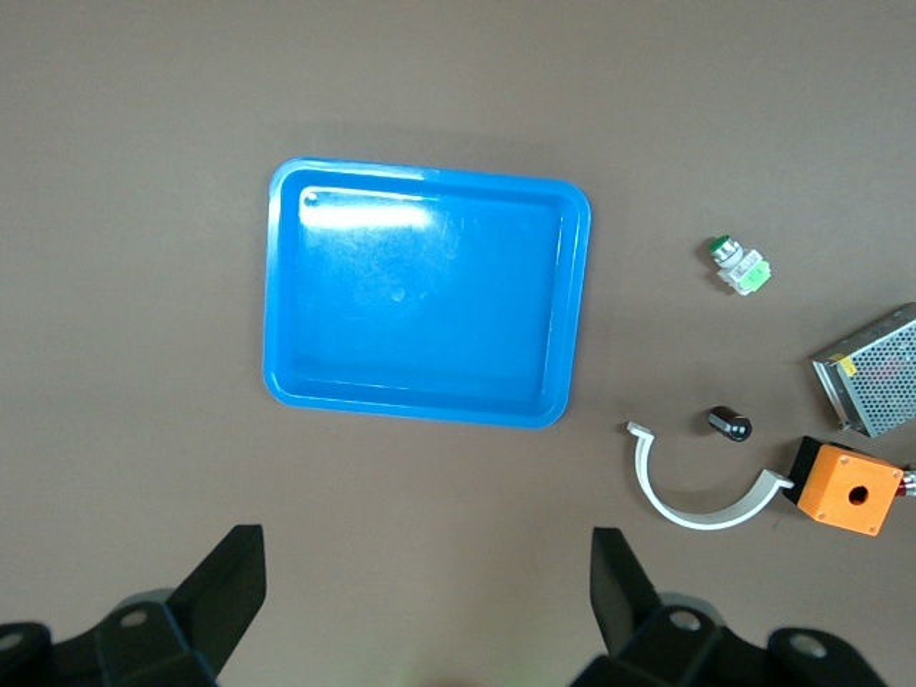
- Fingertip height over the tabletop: 18.2 in.
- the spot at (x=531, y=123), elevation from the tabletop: 0.0 in.
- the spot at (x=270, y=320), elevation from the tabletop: 1.0 in.
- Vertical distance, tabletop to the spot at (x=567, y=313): 1.0 in.
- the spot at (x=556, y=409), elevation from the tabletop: 1.1 in.
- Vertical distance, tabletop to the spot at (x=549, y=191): 1.0 in.
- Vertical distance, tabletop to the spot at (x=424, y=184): 0.7 in.
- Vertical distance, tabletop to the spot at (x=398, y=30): 0.0 in.
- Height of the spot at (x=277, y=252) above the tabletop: 0.9 in.
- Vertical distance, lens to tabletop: 24.2 in.
